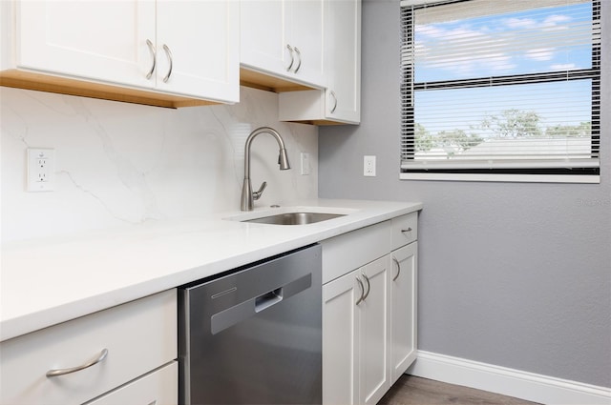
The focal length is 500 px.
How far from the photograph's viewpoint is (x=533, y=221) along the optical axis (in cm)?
234

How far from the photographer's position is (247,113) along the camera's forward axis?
7.31 ft

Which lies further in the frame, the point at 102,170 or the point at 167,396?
the point at 102,170

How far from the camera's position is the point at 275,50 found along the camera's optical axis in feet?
6.15

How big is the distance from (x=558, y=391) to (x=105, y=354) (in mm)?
2186

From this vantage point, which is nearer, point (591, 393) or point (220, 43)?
point (220, 43)

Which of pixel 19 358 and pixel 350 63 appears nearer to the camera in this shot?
pixel 19 358

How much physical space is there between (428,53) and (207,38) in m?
1.41

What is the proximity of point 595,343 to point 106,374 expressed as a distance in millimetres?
2176

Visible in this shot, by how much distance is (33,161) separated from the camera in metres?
1.38

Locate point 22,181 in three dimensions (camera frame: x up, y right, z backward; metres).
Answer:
(0.06, -0.77, -1.36)

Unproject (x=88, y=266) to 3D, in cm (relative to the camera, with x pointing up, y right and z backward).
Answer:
(-13, -45, -103)

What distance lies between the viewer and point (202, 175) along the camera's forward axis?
200cm

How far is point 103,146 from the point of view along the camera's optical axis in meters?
1.58

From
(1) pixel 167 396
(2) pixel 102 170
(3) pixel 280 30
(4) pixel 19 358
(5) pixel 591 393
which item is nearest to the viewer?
(4) pixel 19 358

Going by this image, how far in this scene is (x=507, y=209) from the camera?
239 cm

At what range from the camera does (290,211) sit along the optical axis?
2336mm

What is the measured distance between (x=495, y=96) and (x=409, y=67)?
470 mm

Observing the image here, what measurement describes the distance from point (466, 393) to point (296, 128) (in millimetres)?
1572

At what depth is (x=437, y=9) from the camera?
2521 mm

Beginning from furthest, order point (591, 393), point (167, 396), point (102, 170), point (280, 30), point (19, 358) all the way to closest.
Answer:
point (591, 393) → point (280, 30) → point (102, 170) → point (167, 396) → point (19, 358)

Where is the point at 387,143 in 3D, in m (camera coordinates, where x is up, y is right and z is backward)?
(0.31, 0.43, -2.66)

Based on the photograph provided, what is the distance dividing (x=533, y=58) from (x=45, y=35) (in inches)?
81.0
